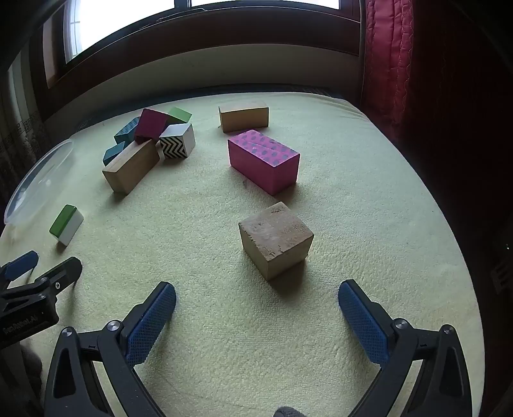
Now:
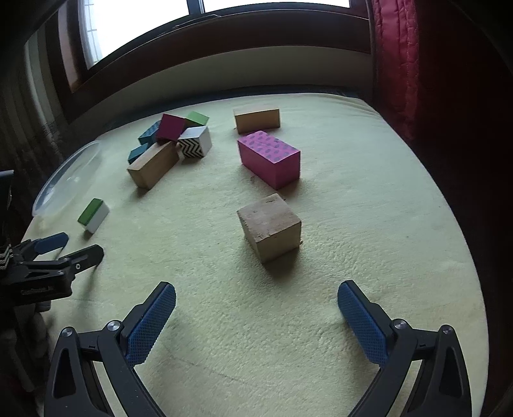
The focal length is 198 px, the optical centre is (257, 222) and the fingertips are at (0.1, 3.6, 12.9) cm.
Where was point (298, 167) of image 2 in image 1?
[296, 171]
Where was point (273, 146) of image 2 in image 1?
[270, 147]
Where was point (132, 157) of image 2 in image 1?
[108, 158]
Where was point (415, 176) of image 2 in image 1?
[408, 181]
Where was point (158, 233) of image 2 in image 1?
[141, 247]
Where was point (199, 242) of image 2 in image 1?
[191, 258]
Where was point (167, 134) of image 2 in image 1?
[148, 131]
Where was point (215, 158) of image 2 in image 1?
[200, 159]
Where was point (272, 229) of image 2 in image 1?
[284, 245]
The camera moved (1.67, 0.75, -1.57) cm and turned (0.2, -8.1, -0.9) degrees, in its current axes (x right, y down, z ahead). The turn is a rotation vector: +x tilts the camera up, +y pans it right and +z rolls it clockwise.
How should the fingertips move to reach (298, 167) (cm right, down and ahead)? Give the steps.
Same point in image 1: (296, 171)
Lens distortion: small
With the camera's turn undone = (296, 171) rotated by (-0.2, 8.1, 0.9) degrees = (327, 171)
Disparity in x = 327 − 298 = 29 px
Pixels from centre = 327 − 257 = 70 px
Depth = (focal length × move right − pixels from centre × move ahead) / disparity = (198 × 1.67 − 70 × (-1.57)) / 29 = (330.66 − (-109.9)) / 29 = 440.56 / 29 = 15.2 cm
Right of the camera ≈ 3.3 cm
Down from the camera ≈ -4.4 cm
Offset = (right, down, depth) − fingertips = (3.3, -4.4, 15.2) − (0.1, 3.6, 12.9) = (3.2, -8.0, 2.3) cm
Would the fingertips close on that exact spot? no
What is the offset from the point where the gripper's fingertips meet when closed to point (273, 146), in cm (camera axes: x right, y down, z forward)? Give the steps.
Same point in image 1: (270, 147)
Lens distortion: small
With the camera's turn undone = (270, 147) rotated by (-0.2, 8.1, 0.9) degrees = (300, 147)
Disparity in x = 300 − 273 = 27 px
Pixels from centre = 300 − 257 = 43 px
Depth = (focal length × move right − pixels from centre × move ahead) / disparity = (198 × 1.67 − 43 × (-1.57)) / 27 = (330.66 − (-67.51)) / 27 = 398.17 / 27 = 14.7 cm
Right of the camera ≈ 1.3 cm
Down from the camera ≈ -6.0 cm
Offset = (right, down, depth) − fingertips = (1.3, -6.0, 14.7) − (0.1, 3.6, 12.9) = (1.2, -9.6, 1.8) cm
Would the fingertips close on that exact spot? no
